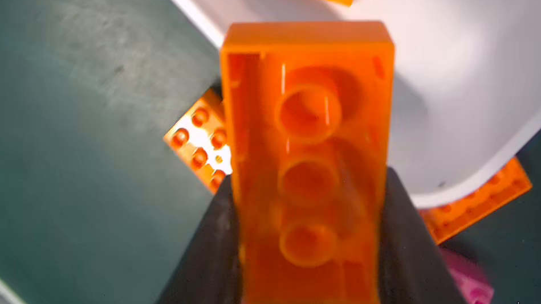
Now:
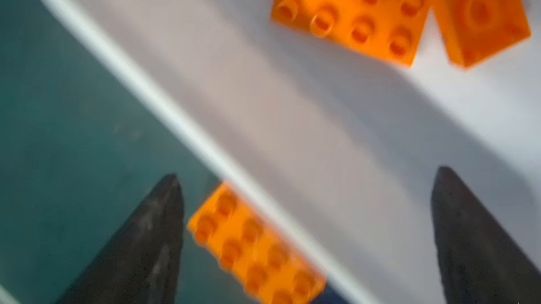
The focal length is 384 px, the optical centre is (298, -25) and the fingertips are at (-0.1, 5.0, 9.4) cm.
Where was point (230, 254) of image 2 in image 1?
[198, 159]
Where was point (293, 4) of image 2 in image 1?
out of view
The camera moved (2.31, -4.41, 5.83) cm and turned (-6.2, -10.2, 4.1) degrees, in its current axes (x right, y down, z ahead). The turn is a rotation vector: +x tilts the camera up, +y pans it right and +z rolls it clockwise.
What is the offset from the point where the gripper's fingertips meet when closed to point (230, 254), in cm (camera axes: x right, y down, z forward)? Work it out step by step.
In image 1: (198, 159)
Lens distortion: small
With the camera's turn undone = (198, 159) rotated by (6.2, 10.2, -4.1) degrees = (282, 110)
Disparity in y = 110 - 254 = -144 px
Pixels from centre = 110 - (-25) = 135 px
Depth = (focal length × move down - pixels from centre × move ahead) / disparity = (384 × (-4.41) - 135 × 5.83) / (-144) = (-1693.44 - 787.05) / (-144) = -2480.49 / (-144) = 17.2 cm
Right of the camera ≈ -3.1 cm
Down from the camera ≈ 11.8 cm
Offset = (right, down, depth) - fingertips = (-3.1, 11.8, 17.2) - (-0.1, 5.0, 9.4) = (-3.0, 6.8, 7.8) cm
Between the fingers? no
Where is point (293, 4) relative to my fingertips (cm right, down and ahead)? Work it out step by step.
In image 1: out of view, so can't triangulate
Estimated depth ≈ 16.2 cm
Right of the camera = (x - centre x) × depth / focal length = (293 - 298) × 16.2 / 384 = -0.2 cm
Down from the camera = (y - centre y) × depth / focal length = (4 - (-25)) × 16.2 / 384 = 1.2 cm
Offset = (right, down, depth) - fingertips = (-0.2, 1.2, 16.2) - (-0.1, 5.0, 9.4) = (-0.1, -3.8, 6.8) cm
Between the fingers? no
